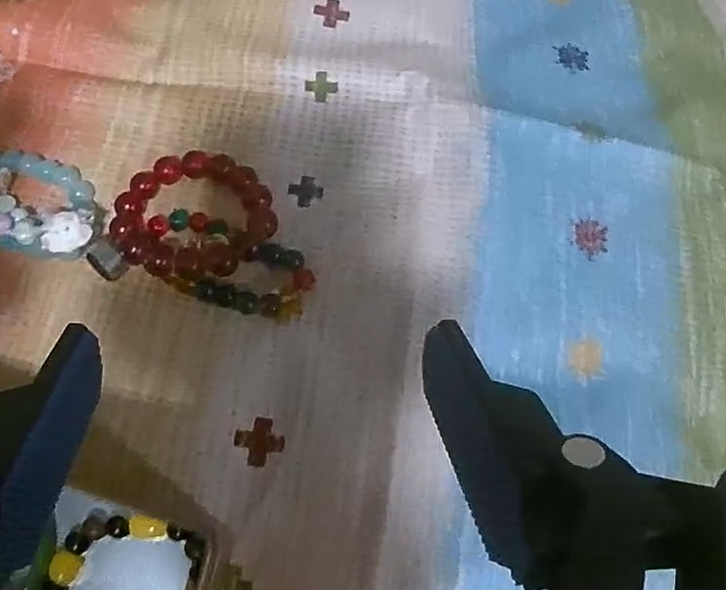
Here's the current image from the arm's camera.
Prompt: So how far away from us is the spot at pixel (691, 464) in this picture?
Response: Estimated at 0.25 m.

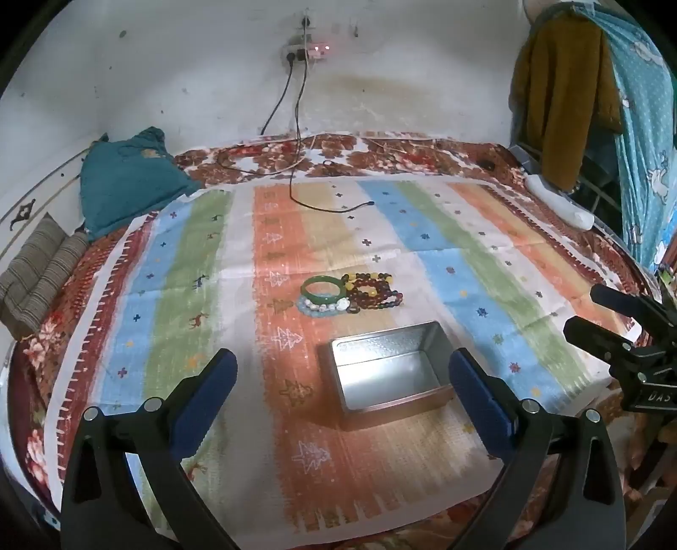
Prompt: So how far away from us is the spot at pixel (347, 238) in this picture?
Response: Estimated at 0.54 m.

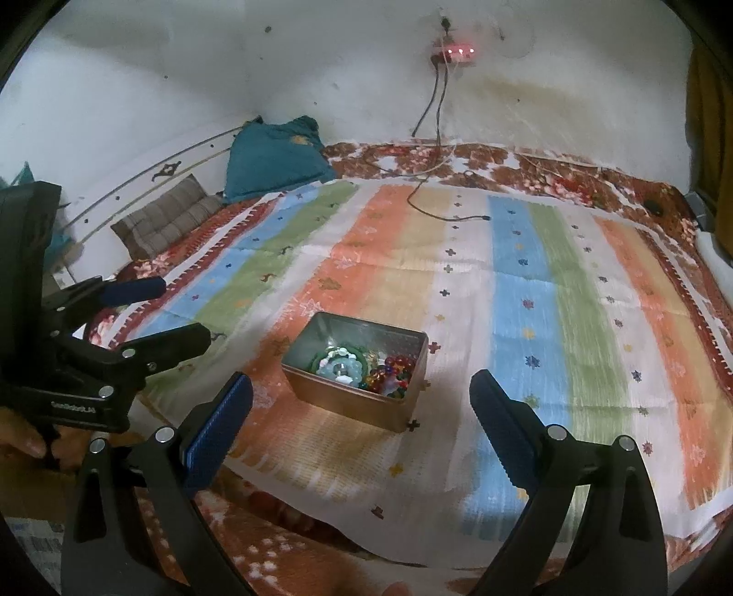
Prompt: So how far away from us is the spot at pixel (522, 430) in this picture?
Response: Estimated at 0.07 m.

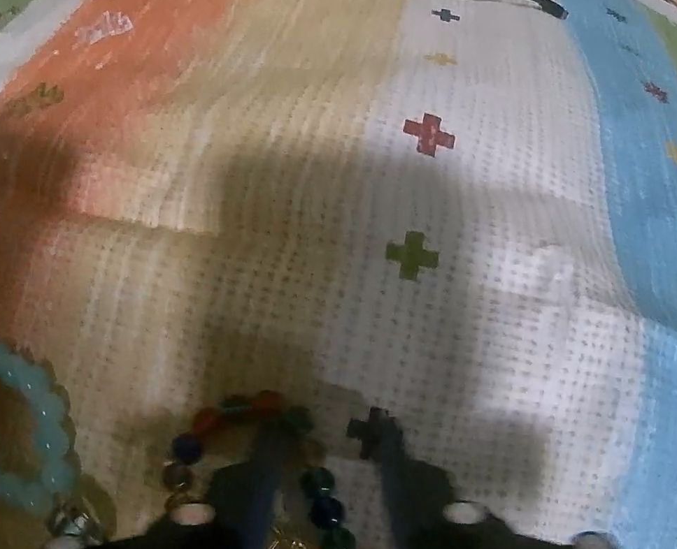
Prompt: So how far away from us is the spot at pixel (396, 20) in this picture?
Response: Estimated at 0.20 m.

